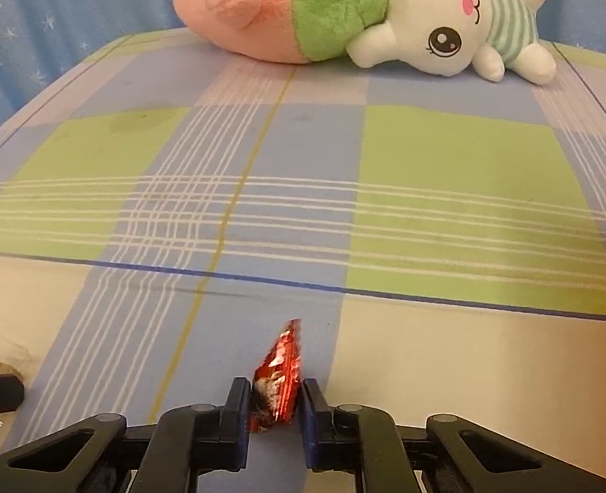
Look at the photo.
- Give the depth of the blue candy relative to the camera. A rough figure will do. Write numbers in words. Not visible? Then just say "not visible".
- not visible
- Is the striped shirt further back in the scene than point (133, 311)? (yes/no)
Not visible? Then just say "not visible".
- yes
- Find a red foil-wrapped candy and give the pixel. Not visible? Then just say "not visible".
- (278, 383)
